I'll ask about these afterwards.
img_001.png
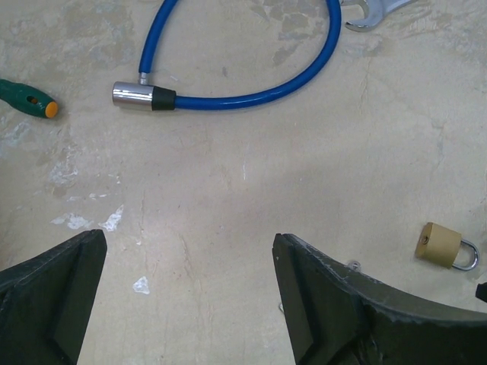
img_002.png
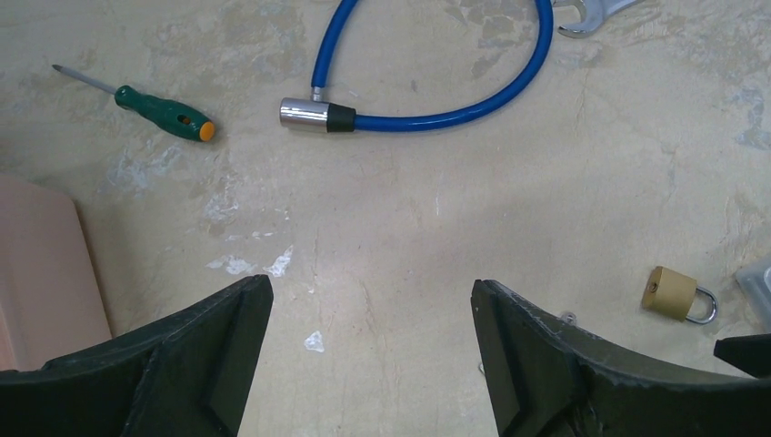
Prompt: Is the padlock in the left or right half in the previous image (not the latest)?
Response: Right

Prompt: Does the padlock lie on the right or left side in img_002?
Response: Right

